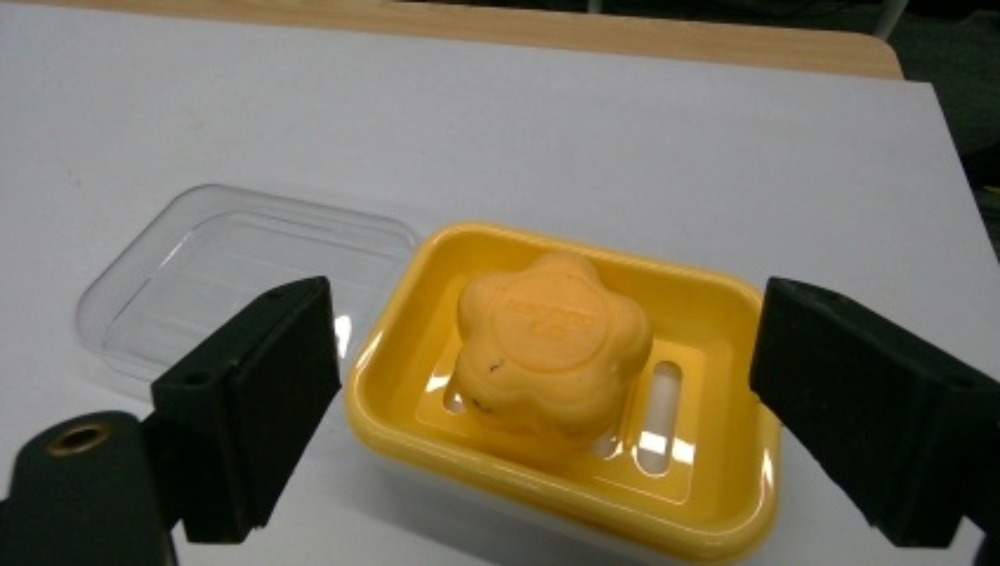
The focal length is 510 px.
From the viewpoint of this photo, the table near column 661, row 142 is 27.7 centimeters away.
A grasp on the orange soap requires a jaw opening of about 6.0 centimeters.
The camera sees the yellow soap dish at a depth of 17.3 centimeters.
